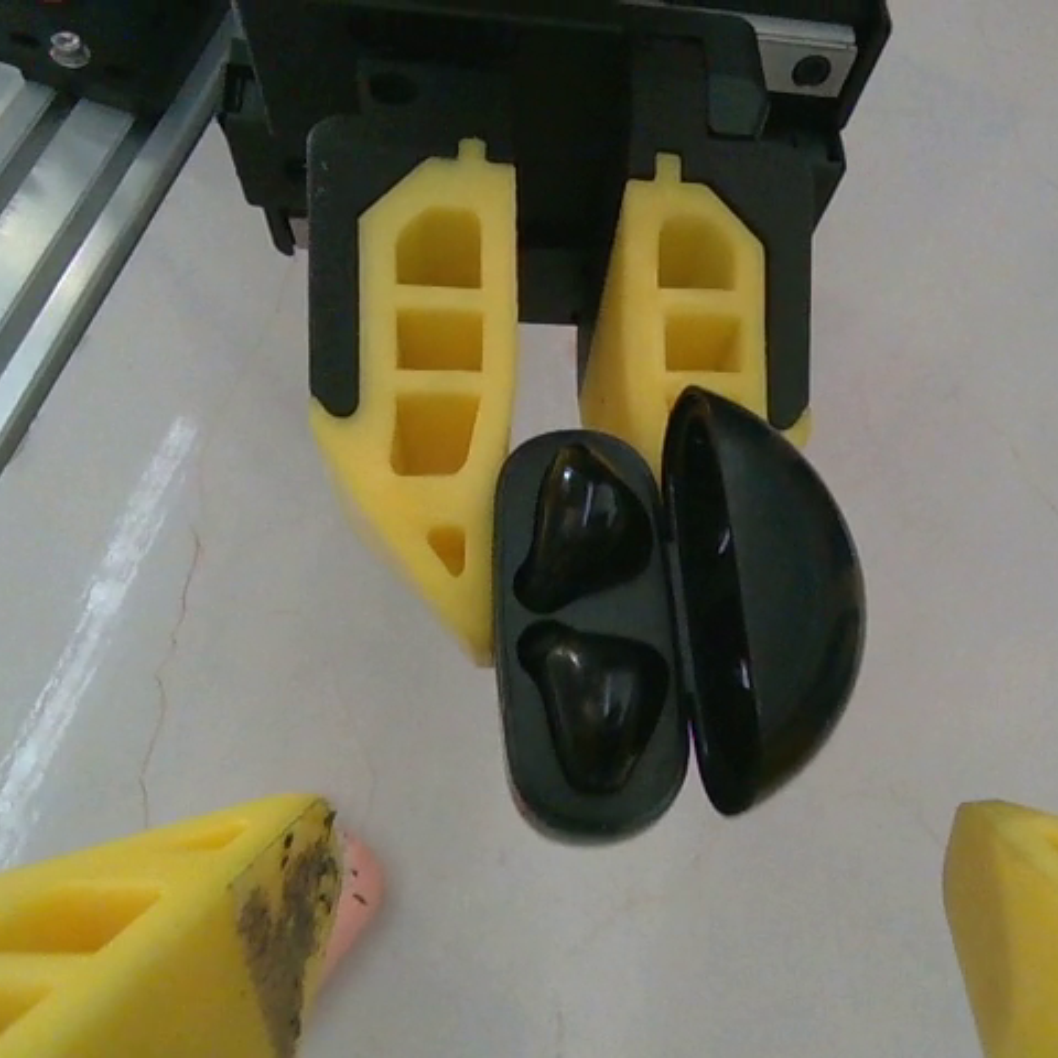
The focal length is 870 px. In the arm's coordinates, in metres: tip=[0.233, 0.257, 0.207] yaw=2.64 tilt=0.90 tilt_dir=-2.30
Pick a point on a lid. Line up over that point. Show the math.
Lid: at (779, 585)
Spot straight below the gripper: (642, 838)
Offset right in the picture ≈ 0.007 m
Offset up in the picture ≈ 0.022 m
Picture right, in the arm's axes = (cos(yaw), sin(yaw)) = (cos(2.64), sin(2.64)) = (-0.877, 0.481)
Picture up, in the arm's axes = (-sin(yaw), cos(yaw)) = (-0.481, -0.877)
Move = offset right × picture right + offset up × picture up = 0.007 × (-0.877, 0.481) + 0.022 × (-0.481, -0.877) = (-0.017, -0.016) m
Target = tip + move = (0.233, 0.257) + (-0.017, -0.016) = (0.216, 0.241) m
Length of the move = √((-0.017)² + (-0.016)²) = 0.023 m
Already lined up (within 0.02 m)? 0.023 ≥ 0.02, so no
